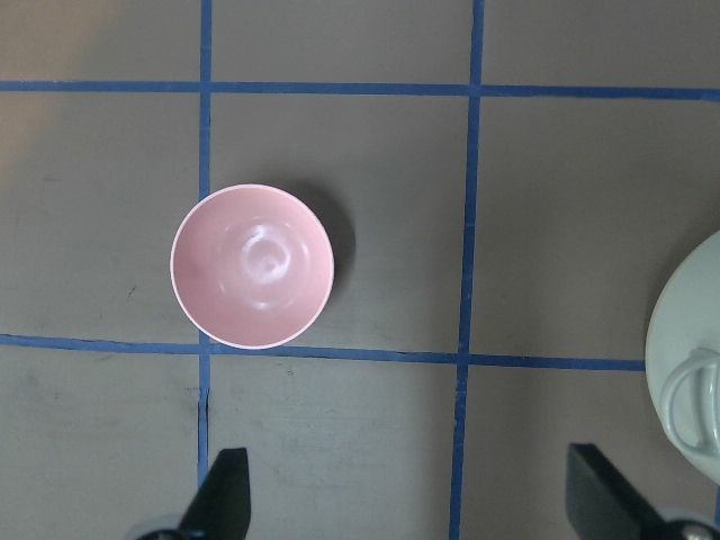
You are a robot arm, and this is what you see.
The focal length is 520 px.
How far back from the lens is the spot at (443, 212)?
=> Approximately 46.6cm.
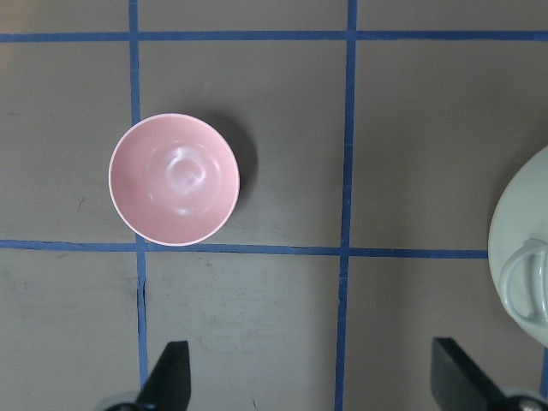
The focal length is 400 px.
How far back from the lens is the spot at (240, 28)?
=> Approximately 43.4cm.
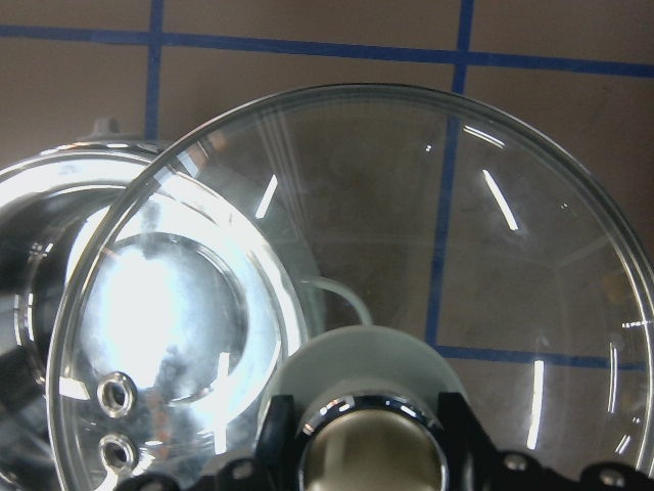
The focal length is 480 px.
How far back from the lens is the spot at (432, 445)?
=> Approximately 12.8cm.
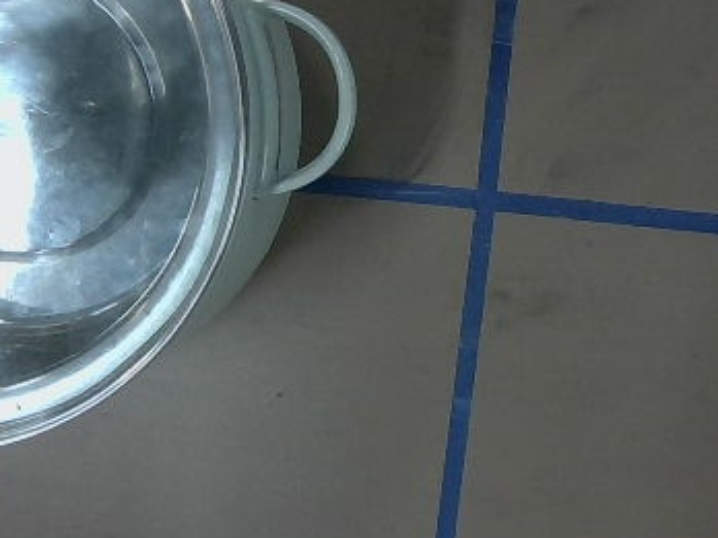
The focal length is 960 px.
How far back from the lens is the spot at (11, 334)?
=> Approximately 39.4cm.
